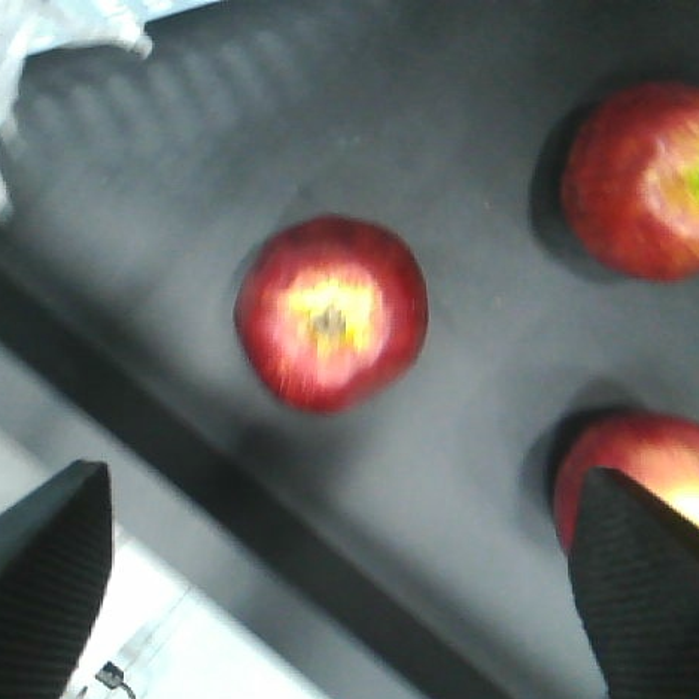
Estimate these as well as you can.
### wrist view, fingers at the apple @ (669, 178), up or down?
Up.

### Is the apple @ (669, 178) on the gripper's right or left side?
Right.

